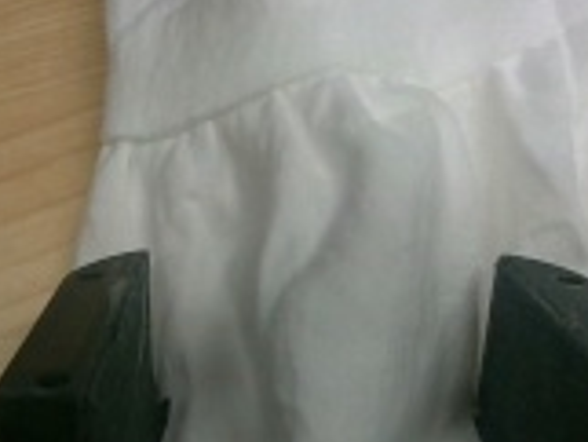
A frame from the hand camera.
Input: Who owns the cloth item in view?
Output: The photo can't tell me that.
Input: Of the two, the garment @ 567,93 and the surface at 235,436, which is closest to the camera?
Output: surface at 235,436
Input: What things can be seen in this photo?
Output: A gathered white fabric item on a wood-grain surface, with two dark gripper fingers at the lower edges.
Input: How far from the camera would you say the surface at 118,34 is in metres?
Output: 0.14
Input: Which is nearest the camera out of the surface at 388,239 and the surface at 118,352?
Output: surface at 118,352
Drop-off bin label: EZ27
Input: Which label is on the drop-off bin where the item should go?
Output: EZ27
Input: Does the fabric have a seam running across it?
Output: Yes, with gathers below it.
